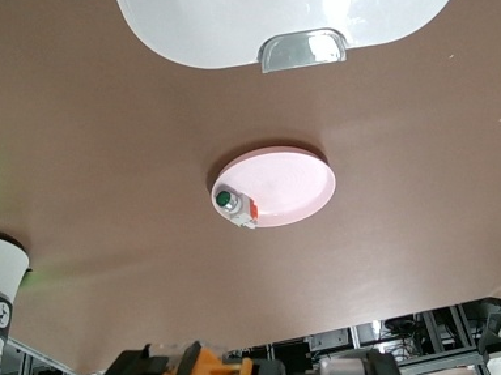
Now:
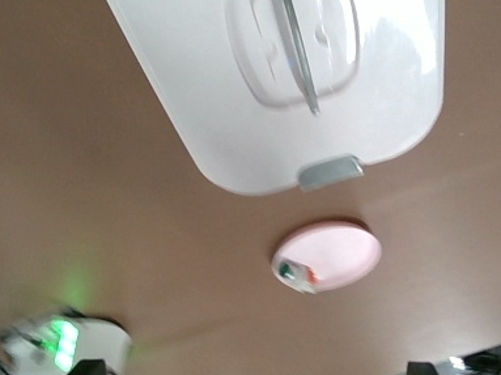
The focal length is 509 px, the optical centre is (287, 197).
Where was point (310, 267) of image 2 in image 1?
[253, 198]
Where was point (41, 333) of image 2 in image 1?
out of view
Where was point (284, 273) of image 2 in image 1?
[223, 203]
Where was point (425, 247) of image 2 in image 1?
[384, 192]
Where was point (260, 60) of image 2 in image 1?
out of view
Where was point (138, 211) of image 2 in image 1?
[46, 97]
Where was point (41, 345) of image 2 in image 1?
out of view
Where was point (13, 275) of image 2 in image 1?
out of view
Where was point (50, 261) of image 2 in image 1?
out of view
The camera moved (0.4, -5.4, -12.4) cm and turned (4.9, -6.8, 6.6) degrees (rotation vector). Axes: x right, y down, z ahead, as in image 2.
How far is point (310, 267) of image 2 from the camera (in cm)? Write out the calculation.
Same point in image 1: (253, 198)
Lens distortion: small
With the camera's turn undone = (253, 198) rotated by (-4.9, 6.8, -6.6) degrees = (316, 242)
Disparity in y = 242 - 267 = -25 px
Pixels from centre = 242 - 197 = 45 px
Depth = (focal length · move down - pixels from centre · move ahead) / disparity = (509 · (-5.4) - 45 · (-12.4)) / (-25) = (-2748.6 - (-558)) / (-25) = -2190.6 / (-25) = 87.6 cm
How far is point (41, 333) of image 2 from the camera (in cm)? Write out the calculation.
Same point in image 1: out of view, so can't triangulate
Depth by eye ≈ 89.1 cm
